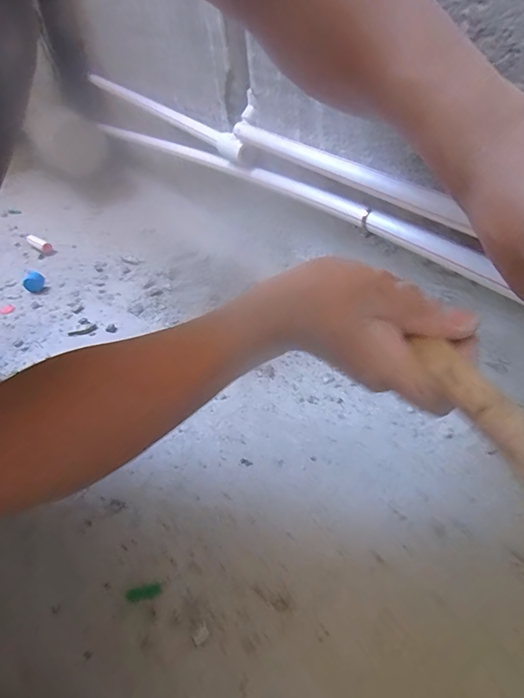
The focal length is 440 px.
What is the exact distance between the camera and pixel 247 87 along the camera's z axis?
1.791 feet

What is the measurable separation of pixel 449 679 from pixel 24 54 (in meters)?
0.474

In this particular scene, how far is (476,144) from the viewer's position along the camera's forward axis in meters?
0.236

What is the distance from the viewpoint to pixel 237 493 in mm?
411

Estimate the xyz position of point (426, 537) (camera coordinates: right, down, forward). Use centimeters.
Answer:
(13.5, 15.5, 36.2)

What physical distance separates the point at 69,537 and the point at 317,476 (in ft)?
0.747

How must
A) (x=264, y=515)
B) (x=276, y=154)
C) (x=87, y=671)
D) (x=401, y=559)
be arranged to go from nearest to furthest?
1. (x=87, y=671)
2. (x=401, y=559)
3. (x=264, y=515)
4. (x=276, y=154)

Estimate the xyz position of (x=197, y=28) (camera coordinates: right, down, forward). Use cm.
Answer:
(-8.2, -41.2, 56.4)

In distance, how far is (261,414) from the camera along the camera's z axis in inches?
18.80

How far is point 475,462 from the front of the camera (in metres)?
0.397

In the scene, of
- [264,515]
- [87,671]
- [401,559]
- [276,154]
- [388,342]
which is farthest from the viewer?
[276,154]

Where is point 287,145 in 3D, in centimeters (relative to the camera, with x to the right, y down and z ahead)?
(2.8, -22.4, 48.5)

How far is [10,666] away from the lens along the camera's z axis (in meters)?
0.316

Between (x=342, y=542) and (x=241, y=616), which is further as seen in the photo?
(x=342, y=542)

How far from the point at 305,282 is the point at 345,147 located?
0.682 feet

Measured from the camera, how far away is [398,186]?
36.4 centimetres

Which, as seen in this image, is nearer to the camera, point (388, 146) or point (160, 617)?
point (160, 617)

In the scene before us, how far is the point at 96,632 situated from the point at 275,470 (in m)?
0.192

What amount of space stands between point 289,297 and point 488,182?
0.430 ft

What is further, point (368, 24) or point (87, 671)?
point (87, 671)

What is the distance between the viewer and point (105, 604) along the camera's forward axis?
1.132 ft

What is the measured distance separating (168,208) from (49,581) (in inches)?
28.37

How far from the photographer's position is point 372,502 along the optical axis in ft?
1.279
